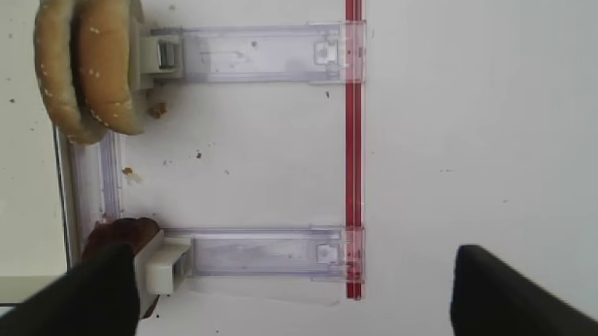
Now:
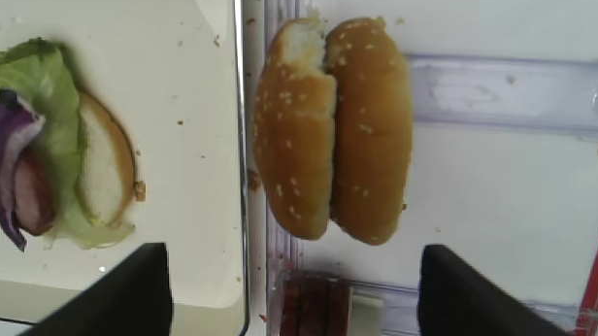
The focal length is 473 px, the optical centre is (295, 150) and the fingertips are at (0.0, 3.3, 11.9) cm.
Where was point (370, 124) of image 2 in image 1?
[97, 27]
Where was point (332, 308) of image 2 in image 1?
[132, 229]
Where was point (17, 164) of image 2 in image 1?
out of view
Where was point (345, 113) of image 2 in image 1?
[82, 24]
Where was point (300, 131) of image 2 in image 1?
[43, 29]
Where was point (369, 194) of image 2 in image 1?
[99, 75]
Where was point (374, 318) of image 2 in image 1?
[178, 249]
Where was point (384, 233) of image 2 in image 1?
[123, 111]
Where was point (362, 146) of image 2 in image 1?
[93, 42]
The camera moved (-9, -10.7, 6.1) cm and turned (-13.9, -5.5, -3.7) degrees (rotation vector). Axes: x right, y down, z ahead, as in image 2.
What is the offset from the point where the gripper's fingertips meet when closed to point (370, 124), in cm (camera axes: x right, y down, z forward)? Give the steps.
Same point in image 1: (97, 27)
Lens distortion: small
Corrected for the turn = (97, 27) rotated by (13.9, 5.5, 3.7) degrees = (144, -112)
Disparity in y = -112 − 124 = -236 px
Pixels from centre = -112 − 150 = -262 px
Depth = (focal length × move down − pixels from centre × move ahead) / disparity = (473 × (-10.7) − (-262) × 6.1) / (-236) = (-5061.1 − (-1598.2)) / (-236) = -3462.9 / (-236) = 14.7 cm
Right of the camera = (x − centre x) × depth / focal length = (370 − 295) × 14.7 / 473 = 2.3 cm
Down from the camera = (y − centre y) × depth / focal length = (124 − 150) × 14.7 / 473 = -0.8 cm
From the fingertips = (right, down, depth) − fingertips = (2.3, -0.8, 14.7) − (0.0, 3.3, 11.9) = (2.3, -4.1, 2.8) cm
Between the fingers? no
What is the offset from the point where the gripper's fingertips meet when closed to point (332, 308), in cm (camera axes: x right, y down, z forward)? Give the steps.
Same point in image 1: (132, 229)
Lens distortion: small
Corrected for the turn = (132, 229) rotated by (13.9, 5.5, 3.7) degrees = (182, 104)
Disparity in y = 104 − 308 = -204 px
Pixels from centre = 104 − 150 = -46 px
Depth = (focal length × move down − pixels from centre × move ahead) / disparity = (473 × (-10.7) − (-46) × 6.1) / (-204) = (-5061.1 − (-280.6)) / (-204) = -4780.5 / (-204) = 23.4 cm
Right of the camera = (x − centre x) × depth / focal length = (332 − 295) × 23.4 / 473 = 1.8 cm
Down from the camera = (y − centre y) × depth / focal length = (308 − 150) × 23.4 / 473 = 7.8 cm
From the fingertips = (right, down, depth) − fingertips = (1.8, 7.8, 23.4) − (0.0, 3.3, 11.9) = (1.8, 4.5, 11.5) cm
Between the fingers? no
